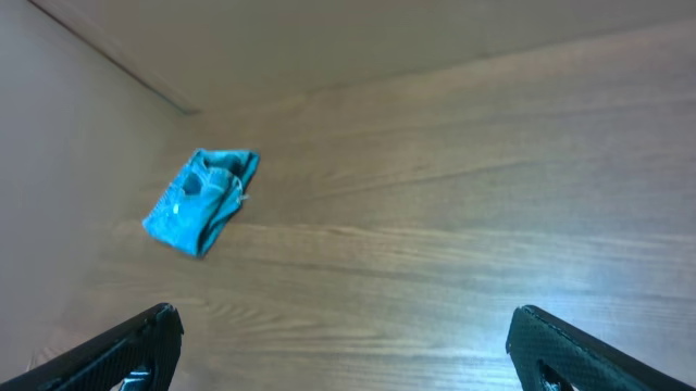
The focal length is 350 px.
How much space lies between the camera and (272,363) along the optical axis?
1.766 ft

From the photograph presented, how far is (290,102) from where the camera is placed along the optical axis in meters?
0.899

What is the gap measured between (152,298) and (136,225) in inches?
10.44

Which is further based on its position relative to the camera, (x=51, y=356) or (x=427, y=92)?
(x=51, y=356)

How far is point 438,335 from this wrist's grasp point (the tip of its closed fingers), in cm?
41.0

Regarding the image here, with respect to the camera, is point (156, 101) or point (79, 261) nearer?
point (79, 261)

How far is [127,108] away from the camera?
998 mm

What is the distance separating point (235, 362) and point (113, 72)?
86.4 centimetres

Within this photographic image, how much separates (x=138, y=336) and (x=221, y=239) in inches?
27.49

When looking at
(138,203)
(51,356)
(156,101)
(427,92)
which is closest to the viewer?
(427,92)

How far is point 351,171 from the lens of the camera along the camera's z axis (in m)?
0.680

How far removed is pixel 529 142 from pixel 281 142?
0.520 metres

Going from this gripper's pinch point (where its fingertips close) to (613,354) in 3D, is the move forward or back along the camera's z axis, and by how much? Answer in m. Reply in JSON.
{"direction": "back", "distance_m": 0.030}

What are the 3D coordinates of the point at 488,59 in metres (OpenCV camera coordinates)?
(0.278, -0.260, 0.677)

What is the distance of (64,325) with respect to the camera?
82.6 centimetres

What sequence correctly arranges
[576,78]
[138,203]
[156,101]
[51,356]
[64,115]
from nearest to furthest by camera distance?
[576,78] < [51,356] < [64,115] < [138,203] < [156,101]

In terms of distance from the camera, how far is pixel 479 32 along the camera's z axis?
63.9 centimetres

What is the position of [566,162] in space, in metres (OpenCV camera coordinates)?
(0.318, -0.045, 0.504)

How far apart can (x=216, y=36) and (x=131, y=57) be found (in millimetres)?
310

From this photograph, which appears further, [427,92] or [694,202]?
[427,92]

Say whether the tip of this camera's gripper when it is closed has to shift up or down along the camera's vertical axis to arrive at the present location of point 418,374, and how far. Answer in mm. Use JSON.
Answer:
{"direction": "down", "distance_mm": 193}

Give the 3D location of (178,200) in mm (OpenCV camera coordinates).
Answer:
(-378, 15, 801)

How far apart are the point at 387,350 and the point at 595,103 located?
47.9cm

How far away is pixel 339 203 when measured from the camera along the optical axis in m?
0.648

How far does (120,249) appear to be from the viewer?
0.890m

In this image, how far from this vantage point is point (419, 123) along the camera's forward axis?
669 millimetres

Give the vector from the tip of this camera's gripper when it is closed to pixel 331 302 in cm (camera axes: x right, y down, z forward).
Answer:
(-2.1, 13.4, 45.5)
